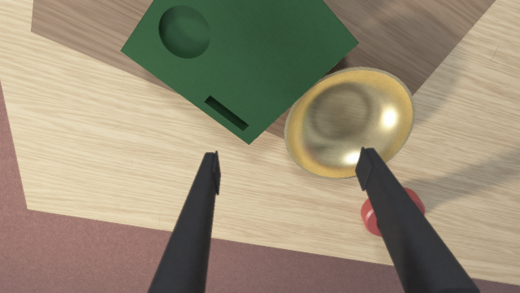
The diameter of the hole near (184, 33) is 43 millimeters.
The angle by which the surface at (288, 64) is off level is 0 deg.
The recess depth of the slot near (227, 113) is 13 millimeters.
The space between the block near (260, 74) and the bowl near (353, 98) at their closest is 4 millimeters.
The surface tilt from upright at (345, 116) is 90 deg.
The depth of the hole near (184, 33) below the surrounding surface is 11 millimeters.
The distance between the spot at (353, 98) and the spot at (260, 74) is 130 millimeters.
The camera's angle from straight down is 35 deg.
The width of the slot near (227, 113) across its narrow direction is 10 millimeters.
